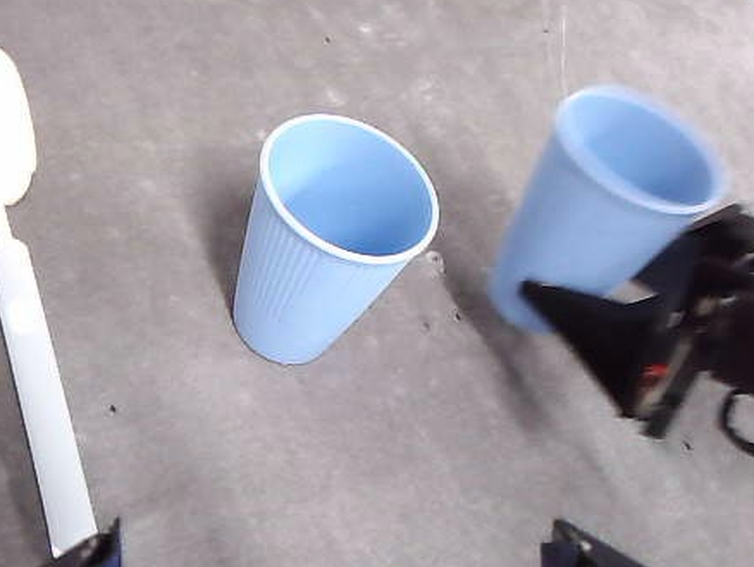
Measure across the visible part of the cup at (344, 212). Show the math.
Physical span ≈ 11.6 cm
Edge pixels: (317, 355), (361, 123)
Apparent span = √((361 − 317)² + (355 − 123)²) = 236 px
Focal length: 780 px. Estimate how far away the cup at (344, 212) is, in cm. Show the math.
Depth = focal length × physical span ÷ apparent span = 780 × 11.6 ÷ 236 = 38.3 cm
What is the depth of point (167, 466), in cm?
36.5
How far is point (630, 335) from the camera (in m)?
0.381
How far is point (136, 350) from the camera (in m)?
0.389
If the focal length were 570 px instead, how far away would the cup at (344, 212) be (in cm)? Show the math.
Depth = focal length × physical span ÷ apparent span = 570 × 11.6 ÷ 236 = 28.0 cm
